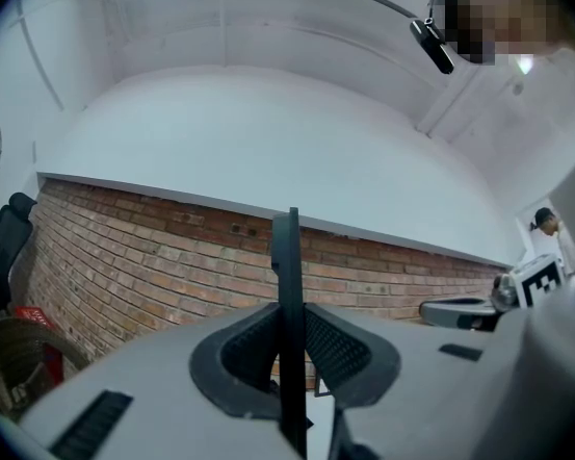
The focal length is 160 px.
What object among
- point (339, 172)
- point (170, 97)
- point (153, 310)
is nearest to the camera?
point (153, 310)

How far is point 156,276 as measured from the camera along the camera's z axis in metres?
0.533

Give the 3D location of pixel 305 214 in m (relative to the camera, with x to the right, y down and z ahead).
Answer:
(0.067, -0.057, 0.587)

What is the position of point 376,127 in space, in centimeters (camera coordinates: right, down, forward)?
(70.8, -80.6, 99.2)

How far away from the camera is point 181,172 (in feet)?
1.878

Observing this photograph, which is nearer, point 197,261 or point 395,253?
point 197,261

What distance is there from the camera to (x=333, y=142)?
2.627 ft

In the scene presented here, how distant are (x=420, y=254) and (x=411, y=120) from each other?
1607mm

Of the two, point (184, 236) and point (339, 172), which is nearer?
point (184, 236)

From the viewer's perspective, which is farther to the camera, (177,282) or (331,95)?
(331,95)

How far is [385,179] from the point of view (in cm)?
75.8

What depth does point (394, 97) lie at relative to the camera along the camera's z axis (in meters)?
1.147

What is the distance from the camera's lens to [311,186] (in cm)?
64.4

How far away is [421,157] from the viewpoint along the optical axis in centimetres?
97.0

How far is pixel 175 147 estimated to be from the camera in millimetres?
619

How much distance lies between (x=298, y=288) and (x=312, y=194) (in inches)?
22.23

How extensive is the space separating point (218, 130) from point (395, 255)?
45.57 inches

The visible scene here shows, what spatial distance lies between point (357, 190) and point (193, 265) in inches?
31.14

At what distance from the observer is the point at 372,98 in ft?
4.067

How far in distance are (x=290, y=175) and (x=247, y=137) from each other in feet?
1.042

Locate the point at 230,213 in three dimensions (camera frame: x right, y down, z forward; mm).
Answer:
(-262, -73, 688)

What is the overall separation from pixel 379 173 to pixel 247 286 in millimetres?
877

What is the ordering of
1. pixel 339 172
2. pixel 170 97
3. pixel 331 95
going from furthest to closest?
1. pixel 331 95
2. pixel 170 97
3. pixel 339 172
